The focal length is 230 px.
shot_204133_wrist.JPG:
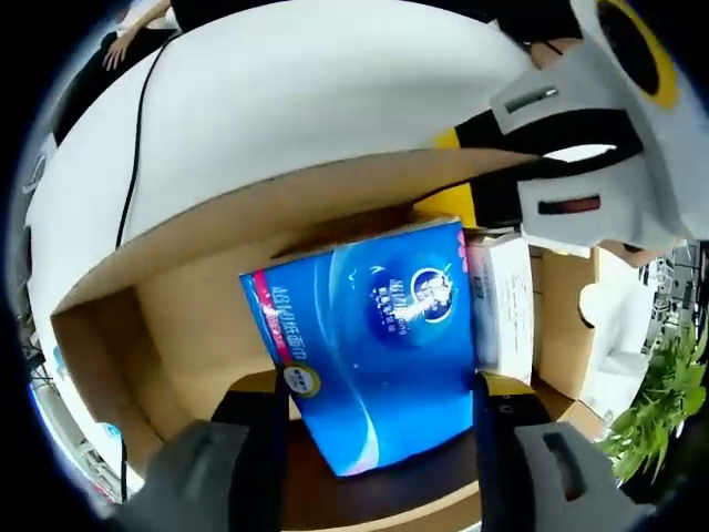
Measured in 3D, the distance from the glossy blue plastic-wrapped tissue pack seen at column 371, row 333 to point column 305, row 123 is 13.7 centimetres.
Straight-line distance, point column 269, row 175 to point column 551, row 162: 15.1 centimetres.
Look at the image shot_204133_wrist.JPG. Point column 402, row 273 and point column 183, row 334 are 15.5 centimetres apart.
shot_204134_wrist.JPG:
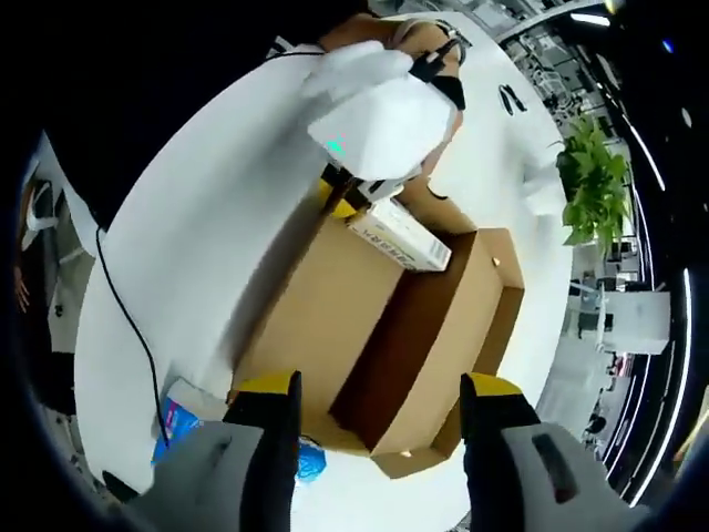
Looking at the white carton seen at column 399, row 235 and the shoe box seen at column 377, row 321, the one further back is the shoe box.
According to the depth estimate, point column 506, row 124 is 53.4 centimetres from the camera.
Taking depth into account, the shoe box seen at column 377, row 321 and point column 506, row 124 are 70.6 centimetres apart.
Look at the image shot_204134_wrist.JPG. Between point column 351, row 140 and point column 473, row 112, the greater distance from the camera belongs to point column 473, row 112.
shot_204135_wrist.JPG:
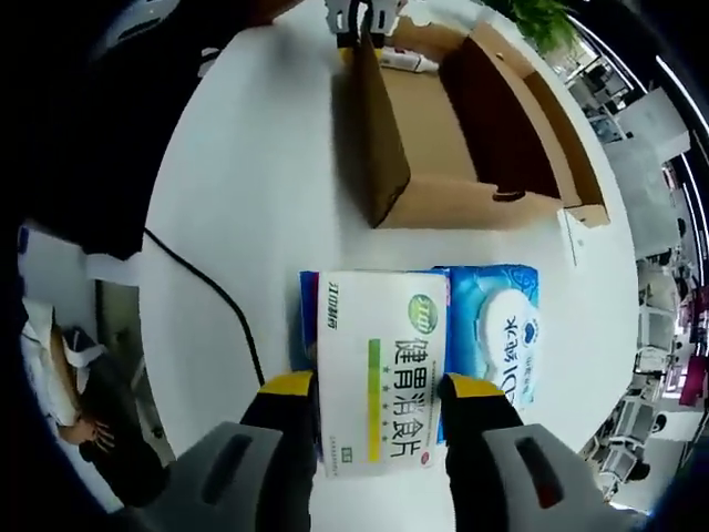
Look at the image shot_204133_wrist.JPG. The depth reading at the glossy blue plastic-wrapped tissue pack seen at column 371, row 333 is 8.9 centimetres.
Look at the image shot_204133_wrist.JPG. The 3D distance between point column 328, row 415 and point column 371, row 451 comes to 3.8 centimetres.
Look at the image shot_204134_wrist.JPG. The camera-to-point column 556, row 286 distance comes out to 63.6 centimetres.
